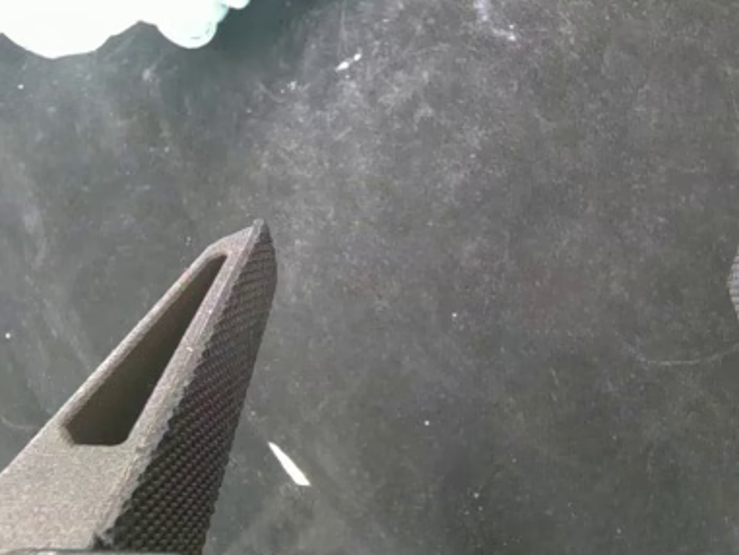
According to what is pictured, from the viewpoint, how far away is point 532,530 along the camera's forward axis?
0.18 metres

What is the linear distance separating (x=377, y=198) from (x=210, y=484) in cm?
13.9

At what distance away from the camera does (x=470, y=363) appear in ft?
0.65

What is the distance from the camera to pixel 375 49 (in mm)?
227

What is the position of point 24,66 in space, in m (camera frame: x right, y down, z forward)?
(-0.167, -0.103, 0.333)

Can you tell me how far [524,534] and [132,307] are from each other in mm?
184

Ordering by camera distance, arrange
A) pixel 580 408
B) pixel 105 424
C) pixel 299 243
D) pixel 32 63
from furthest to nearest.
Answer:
pixel 32 63
pixel 299 243
pixel 580 408
pixel 105 424

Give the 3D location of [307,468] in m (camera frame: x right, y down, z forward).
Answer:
(-0.021, 0.068, 0.227)

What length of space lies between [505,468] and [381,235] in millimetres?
87

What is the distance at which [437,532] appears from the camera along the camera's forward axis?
0.655ft

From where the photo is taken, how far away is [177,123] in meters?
0.28

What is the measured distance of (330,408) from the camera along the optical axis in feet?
0.74

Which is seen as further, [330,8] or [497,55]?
[330,8]

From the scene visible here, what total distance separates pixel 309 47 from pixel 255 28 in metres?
0.03

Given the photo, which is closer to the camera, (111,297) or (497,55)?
(497,55)

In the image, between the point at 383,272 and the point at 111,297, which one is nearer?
the point at 383,272

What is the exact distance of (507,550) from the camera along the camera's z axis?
187 mm

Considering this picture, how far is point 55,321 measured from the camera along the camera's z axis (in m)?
0.30

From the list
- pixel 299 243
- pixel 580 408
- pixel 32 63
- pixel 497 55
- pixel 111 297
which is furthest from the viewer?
pixel 32 63

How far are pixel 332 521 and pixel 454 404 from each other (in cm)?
6.2

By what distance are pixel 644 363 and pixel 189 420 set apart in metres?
0.13

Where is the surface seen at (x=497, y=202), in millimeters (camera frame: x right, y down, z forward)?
(41, -24, 198)

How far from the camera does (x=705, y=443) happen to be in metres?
0.16
